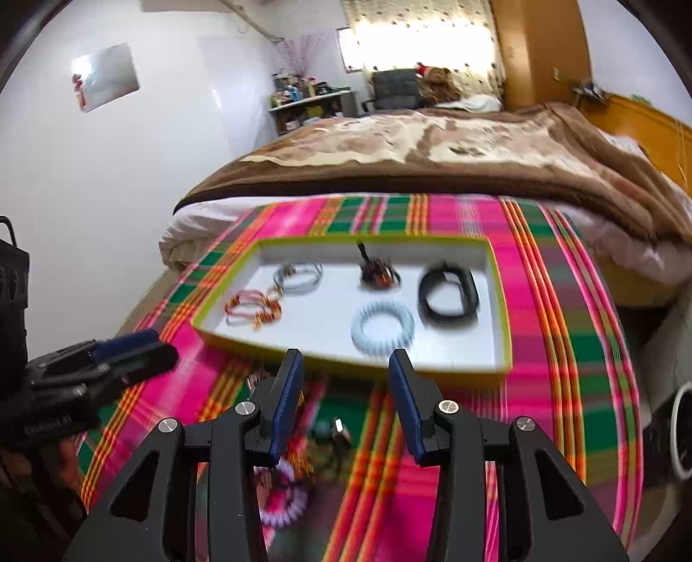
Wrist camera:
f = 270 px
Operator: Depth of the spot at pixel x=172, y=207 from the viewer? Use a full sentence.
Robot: From where the picture was taken, the spot at pixel x=172, y=207 is about 1300 millimeters away.
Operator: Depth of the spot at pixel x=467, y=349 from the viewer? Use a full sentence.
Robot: From where the picture was taken, the spot at pixel x=467, y=349 is about 191 millimeters away.
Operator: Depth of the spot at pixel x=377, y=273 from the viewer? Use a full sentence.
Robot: From where the picture was taken, the spot at pixel x=377, y=273 is about 257 millimeters away.
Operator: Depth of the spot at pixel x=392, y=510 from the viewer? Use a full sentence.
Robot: From where the picture was taken, the spot at pixel x=392, y=510 is about 120 millimeters away.
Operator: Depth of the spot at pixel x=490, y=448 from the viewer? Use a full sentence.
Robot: From where the picture was taken, the spot at pixel x=490, y=448 is about 61 millimeters away.
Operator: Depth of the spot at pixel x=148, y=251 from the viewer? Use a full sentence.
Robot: From where the picture was taken, the spot at pixel x=148, y=251 is about 1180 millimeters away.
